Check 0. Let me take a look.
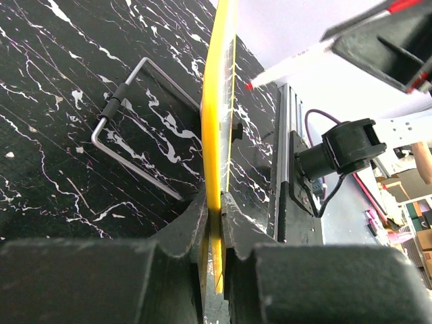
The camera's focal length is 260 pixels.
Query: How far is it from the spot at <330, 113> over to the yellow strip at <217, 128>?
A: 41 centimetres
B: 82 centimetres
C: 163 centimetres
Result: B
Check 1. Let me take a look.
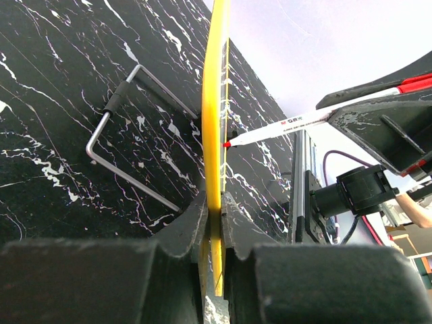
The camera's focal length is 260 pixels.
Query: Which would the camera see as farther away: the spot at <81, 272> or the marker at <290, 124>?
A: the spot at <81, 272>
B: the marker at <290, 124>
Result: B
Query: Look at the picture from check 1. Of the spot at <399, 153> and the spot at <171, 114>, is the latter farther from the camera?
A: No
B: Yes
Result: B
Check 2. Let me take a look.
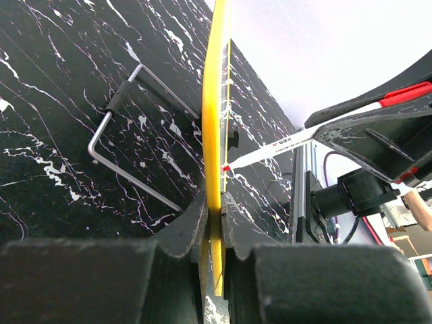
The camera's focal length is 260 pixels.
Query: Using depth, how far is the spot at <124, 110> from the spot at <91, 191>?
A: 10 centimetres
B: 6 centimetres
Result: A
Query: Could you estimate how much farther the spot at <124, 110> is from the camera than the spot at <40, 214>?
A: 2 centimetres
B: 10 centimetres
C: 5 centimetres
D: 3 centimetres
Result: B
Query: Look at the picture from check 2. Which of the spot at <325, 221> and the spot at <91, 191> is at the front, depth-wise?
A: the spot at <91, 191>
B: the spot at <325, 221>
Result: A
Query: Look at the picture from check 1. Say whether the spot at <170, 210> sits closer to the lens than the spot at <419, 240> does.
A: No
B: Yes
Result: B
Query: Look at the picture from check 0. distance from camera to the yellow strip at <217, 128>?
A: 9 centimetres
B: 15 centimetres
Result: A
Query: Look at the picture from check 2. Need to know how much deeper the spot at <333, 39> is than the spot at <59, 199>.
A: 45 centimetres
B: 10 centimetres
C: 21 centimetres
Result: A
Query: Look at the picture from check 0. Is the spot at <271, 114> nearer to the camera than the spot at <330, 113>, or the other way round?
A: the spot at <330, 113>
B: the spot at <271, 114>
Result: B
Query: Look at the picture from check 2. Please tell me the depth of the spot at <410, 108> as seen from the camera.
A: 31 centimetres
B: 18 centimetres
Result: B
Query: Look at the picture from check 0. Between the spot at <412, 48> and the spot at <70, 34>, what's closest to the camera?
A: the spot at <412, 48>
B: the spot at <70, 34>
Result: A
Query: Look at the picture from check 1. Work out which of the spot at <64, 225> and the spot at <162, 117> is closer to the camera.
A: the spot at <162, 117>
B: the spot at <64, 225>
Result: B
